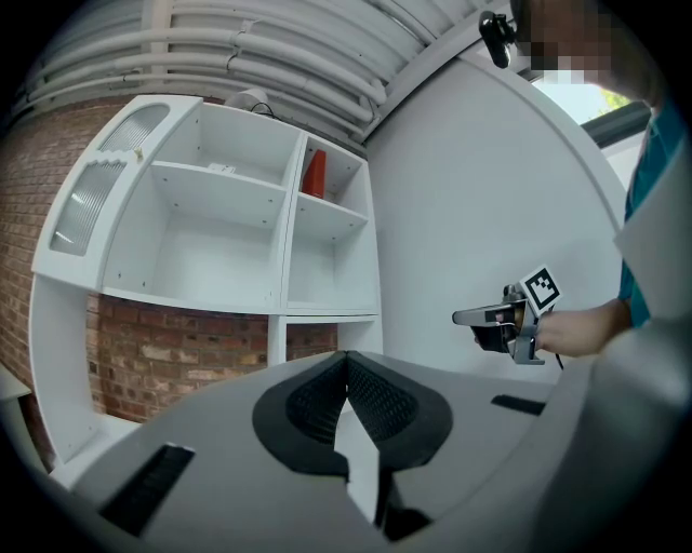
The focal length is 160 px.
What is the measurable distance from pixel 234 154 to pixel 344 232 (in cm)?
59.0

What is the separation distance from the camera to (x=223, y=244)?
1.587 feet

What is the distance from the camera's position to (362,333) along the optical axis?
520 mm

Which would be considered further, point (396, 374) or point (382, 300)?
point (382, 300)

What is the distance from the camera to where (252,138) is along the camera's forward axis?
1.525ft

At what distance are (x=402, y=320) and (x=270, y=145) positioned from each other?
0.982m

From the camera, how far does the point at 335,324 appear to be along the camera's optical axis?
0.739 m

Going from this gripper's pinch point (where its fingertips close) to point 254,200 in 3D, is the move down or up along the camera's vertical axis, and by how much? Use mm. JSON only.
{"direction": "up", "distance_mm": 275}

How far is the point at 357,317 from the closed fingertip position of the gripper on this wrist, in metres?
0.344

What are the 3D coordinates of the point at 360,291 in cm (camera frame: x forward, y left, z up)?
(55.3, -5.0, -5.3)

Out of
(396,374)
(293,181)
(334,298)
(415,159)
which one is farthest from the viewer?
(415,159)

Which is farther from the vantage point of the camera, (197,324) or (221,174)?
(197,324)

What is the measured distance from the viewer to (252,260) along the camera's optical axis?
0.532 meters

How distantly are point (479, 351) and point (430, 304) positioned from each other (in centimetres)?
28.0

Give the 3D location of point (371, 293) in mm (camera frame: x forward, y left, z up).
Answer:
(506, -80, -55)

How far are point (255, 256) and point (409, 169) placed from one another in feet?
3.130

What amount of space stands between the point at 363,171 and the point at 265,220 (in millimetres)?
450

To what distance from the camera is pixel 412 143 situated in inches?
32.47

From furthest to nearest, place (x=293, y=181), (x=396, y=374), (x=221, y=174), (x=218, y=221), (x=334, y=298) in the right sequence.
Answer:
(x=334, y=298) → (x=218, y=221) → (x=293, y=181) → (x=221, y=174) → (x=396, y=374)

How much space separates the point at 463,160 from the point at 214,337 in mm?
1276

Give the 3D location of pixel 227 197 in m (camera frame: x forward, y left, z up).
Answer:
(0.385, 0.342, 0.228)

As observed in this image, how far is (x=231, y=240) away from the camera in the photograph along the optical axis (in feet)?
1.648

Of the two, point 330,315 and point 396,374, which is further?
point 330,315

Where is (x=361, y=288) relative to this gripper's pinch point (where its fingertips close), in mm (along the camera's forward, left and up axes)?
(438, -46, 9)

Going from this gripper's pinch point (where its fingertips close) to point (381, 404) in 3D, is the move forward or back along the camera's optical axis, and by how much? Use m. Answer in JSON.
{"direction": "back", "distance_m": 0.037}

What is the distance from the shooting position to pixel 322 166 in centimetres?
51.1

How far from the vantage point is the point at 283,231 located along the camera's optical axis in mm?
376
